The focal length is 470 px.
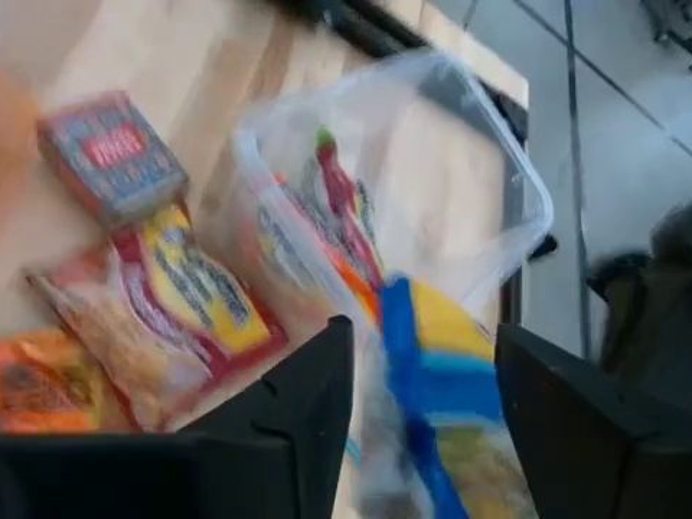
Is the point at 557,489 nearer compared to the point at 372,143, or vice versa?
the point at 557,489

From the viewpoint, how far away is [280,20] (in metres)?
0.529

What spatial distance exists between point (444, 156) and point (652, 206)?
2853 millimetres

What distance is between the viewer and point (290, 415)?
64 mm

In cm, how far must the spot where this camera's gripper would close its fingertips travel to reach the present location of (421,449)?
4.8

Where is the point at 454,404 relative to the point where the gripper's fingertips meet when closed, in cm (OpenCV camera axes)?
(1.4, 2.5, 3.3)

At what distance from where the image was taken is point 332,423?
3.27 inches

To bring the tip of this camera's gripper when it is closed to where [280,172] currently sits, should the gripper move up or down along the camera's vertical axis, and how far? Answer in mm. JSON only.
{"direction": "up", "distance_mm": 83}

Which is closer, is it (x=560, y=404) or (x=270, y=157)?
(x=560, y=404)

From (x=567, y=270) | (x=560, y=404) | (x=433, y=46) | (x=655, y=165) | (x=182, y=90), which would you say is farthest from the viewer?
(x=655, y=165)

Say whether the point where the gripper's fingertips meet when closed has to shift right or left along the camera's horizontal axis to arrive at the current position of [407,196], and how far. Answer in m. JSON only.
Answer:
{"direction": "right", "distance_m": 0.052}

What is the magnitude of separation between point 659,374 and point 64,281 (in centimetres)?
32.2

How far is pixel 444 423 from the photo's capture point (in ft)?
0.453

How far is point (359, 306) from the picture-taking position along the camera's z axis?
292mm

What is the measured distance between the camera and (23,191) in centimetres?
35.0

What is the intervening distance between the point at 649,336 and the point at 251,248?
282 mm

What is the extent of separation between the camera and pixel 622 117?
299.5 cm

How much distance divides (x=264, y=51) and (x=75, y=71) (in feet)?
0.601

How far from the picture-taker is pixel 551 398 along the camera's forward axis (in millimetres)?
75

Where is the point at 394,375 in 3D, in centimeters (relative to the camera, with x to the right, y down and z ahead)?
(1.5, 3.7, 14.7)

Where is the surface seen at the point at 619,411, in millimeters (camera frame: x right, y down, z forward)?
(38, 21, 62)

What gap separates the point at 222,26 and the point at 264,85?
0.072 m

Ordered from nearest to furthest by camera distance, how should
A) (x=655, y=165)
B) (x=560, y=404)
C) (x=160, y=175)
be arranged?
(x=560, y=404) → (x=160, y=175) → (x=655, y=165)

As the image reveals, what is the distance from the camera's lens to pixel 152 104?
0.420 meters

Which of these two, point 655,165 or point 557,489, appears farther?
point 655,165

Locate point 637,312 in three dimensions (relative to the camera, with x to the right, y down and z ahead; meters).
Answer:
(0.099, 0.018, 0.152)

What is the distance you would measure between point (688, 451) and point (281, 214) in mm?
255
